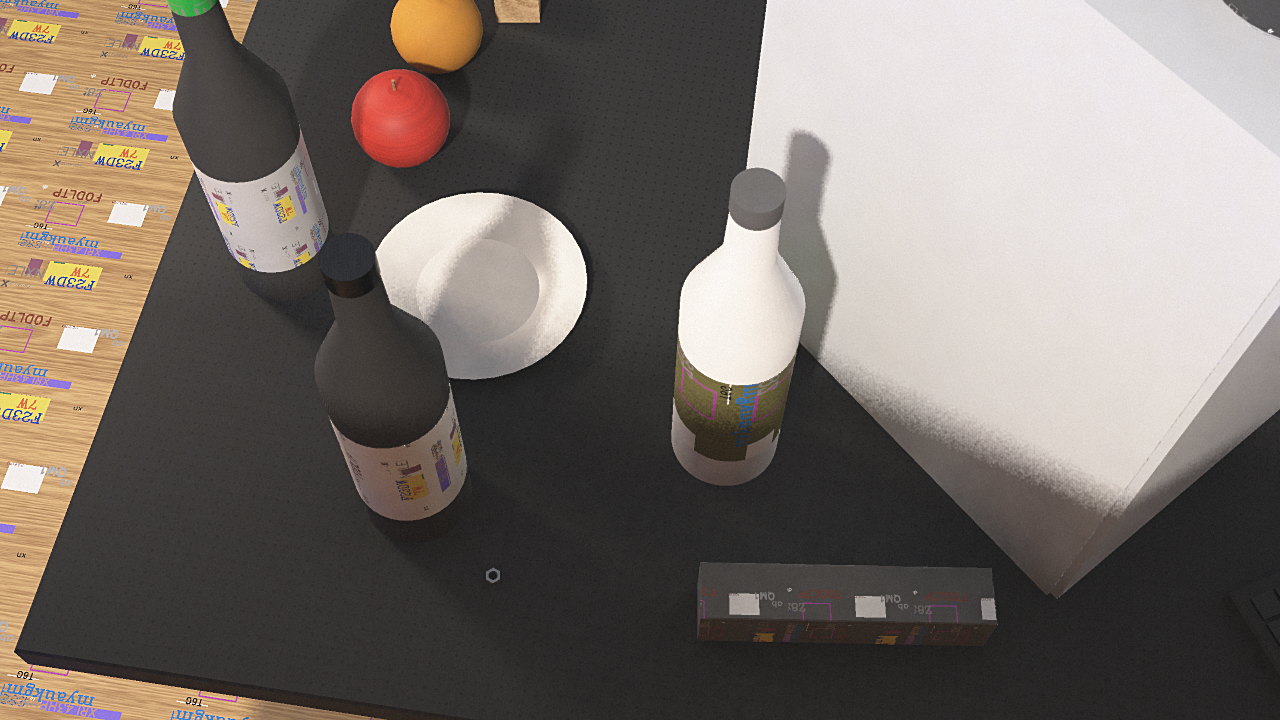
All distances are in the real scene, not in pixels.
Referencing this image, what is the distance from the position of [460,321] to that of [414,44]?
0.239 metres

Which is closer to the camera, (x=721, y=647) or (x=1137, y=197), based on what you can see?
(x=1137, y=197)

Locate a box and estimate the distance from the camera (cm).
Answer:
(845, 604), 93.6 cm

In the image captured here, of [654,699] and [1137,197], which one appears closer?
[1137,197]

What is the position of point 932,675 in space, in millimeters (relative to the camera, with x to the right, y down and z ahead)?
(193, 209, 959)

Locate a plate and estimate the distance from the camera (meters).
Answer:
(486,280), 1.101 meters

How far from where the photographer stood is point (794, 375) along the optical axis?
106.9 cm

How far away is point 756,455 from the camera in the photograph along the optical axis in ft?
3.258

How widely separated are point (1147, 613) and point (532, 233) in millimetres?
521

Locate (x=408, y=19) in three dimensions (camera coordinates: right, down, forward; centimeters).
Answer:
(-18.4, -27.1, 115.3)

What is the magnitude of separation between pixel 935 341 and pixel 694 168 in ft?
1.038

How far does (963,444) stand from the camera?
96.3 cm

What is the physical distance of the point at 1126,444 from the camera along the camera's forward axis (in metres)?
0.807

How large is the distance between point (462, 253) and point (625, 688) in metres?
0.361

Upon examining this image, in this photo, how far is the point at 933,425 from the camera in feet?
3.223

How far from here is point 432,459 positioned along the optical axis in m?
0.906

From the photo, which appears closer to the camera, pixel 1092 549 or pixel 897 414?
pixel 1092 549

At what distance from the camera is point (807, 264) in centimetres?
100.1

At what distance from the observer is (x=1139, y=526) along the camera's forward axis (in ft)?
3.275
